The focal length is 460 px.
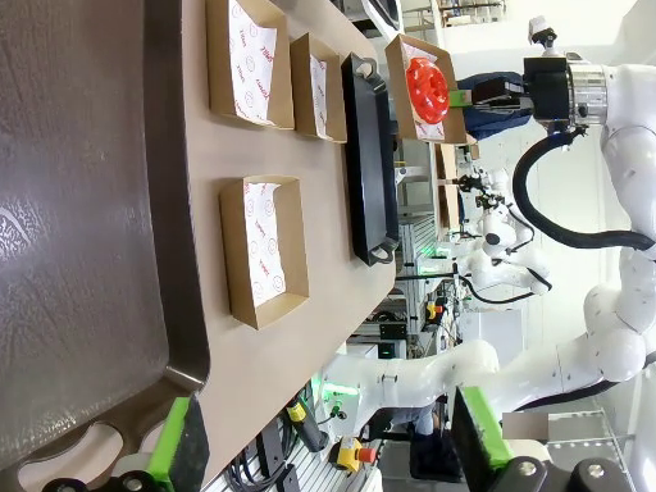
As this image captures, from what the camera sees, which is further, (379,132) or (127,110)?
(379,132)

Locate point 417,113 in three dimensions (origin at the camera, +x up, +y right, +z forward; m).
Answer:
(0.162, 0.108, 0.543)

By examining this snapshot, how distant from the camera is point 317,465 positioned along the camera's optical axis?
0.967 m

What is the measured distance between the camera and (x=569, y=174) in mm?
3998

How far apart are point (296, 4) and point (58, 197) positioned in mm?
496

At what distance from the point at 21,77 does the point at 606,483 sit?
1.026 ft

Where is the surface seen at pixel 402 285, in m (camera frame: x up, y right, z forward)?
(-0.213, 0.407, 2.493)

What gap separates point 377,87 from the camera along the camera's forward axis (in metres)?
0.980

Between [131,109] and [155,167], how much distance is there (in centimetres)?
4.8

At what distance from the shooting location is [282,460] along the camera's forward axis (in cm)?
79.7

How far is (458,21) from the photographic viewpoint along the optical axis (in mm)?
3703

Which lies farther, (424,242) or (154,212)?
(424,242)

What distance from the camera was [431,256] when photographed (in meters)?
2.698

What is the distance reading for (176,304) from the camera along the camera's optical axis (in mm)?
342

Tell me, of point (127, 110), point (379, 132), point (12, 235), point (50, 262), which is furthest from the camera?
point (379, 132)

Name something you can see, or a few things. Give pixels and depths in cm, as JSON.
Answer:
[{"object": "brown tray", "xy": [39, 192], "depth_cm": 23.4}]

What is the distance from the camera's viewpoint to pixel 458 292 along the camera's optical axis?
2797 mm

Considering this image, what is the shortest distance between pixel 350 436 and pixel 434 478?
90.18 inches
